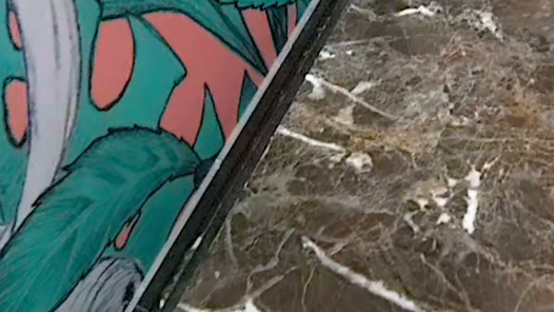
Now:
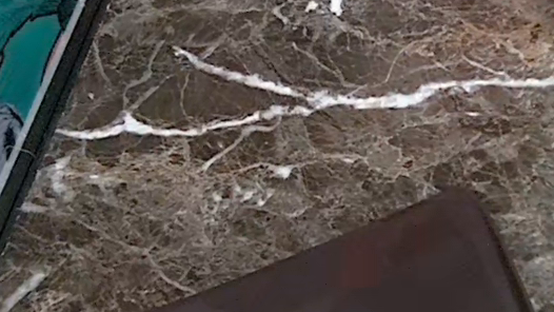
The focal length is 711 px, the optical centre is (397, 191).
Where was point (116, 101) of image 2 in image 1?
[240, 285]
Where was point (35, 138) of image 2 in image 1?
[152, 296]
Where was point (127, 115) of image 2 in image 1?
[249, 301]
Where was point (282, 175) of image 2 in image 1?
out of view
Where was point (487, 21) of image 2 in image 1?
out of view
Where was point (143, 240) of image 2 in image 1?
out of view
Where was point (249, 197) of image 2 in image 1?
out of view
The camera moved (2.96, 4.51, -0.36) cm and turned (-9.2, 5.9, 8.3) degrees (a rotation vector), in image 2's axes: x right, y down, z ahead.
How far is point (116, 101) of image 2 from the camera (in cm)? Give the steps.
Match in image 1: (240, 285)
Lens distortion: small, but non-square pixels can throw off triangulation
Depth ≈ 37.4 cm
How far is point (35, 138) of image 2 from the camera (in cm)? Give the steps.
Match in image 1: (152, 296)
Lens distortion: small, but non-square pixels can throw off triangulation
Depth ≈ 42.5 cm
